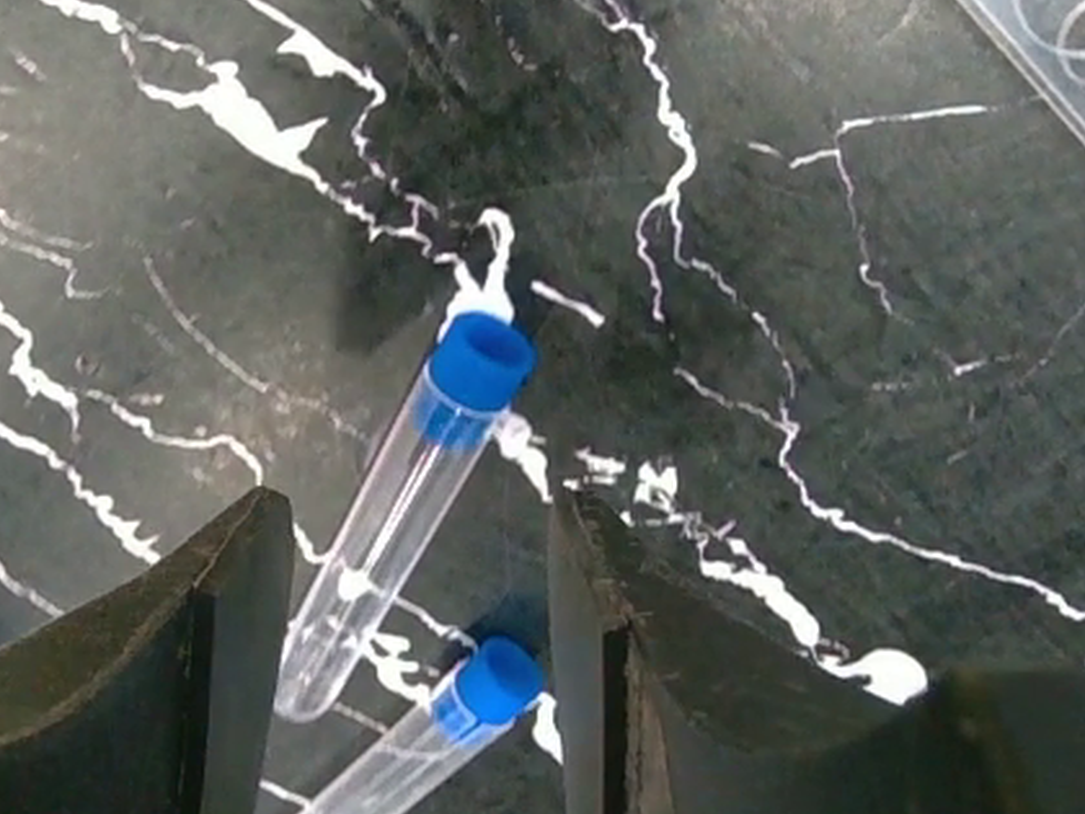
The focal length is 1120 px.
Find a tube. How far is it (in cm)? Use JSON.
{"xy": [481, 360], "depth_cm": 15.0}
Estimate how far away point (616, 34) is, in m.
0.135
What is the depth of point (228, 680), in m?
0.110
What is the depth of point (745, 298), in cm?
15.2
